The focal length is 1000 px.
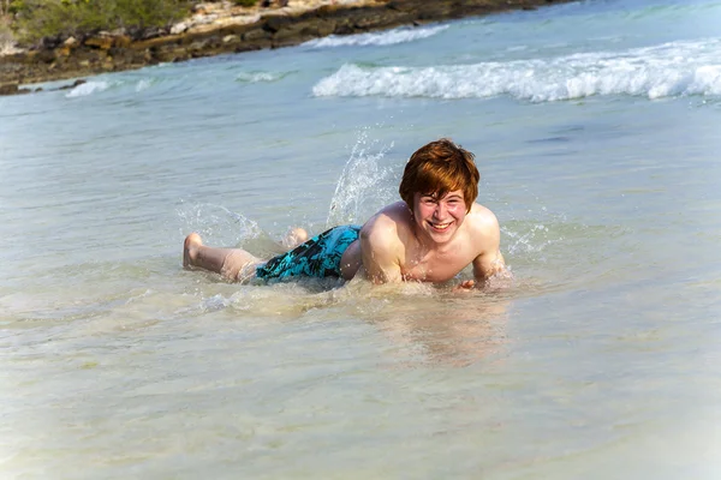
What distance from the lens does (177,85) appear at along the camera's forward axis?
26469mm

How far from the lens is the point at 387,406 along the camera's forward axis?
3.69 metres

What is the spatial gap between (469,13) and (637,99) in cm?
2776

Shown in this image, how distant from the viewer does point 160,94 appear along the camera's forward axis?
25.0 meters

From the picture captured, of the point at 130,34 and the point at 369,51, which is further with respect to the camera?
the point at 130,34

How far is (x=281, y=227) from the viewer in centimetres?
803

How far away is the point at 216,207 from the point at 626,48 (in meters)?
11.9

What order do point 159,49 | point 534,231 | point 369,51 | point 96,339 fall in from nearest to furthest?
point 96,339 < point 534,231 < point 369,51 < point 159,49

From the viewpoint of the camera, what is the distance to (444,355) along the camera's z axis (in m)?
4.23

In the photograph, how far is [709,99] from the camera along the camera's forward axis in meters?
11.2

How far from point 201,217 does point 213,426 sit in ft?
17.0

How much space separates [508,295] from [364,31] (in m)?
36.0

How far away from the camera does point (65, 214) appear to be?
931cm

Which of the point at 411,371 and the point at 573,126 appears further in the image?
the point at 573,126

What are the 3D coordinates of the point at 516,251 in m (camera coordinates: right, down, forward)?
(1.02, 0.07, 6.54)

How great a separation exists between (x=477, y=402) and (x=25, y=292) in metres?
3.80

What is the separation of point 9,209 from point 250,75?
1546cm

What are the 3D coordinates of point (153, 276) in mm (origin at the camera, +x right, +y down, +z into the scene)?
(-1404, 248, 6770)

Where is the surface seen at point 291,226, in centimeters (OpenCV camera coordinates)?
(-56, -11, 807)

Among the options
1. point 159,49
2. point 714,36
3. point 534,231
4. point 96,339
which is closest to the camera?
point 96,339

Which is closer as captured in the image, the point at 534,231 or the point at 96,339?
the point at 96,339

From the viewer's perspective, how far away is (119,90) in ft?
93.5

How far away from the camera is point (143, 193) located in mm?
10102
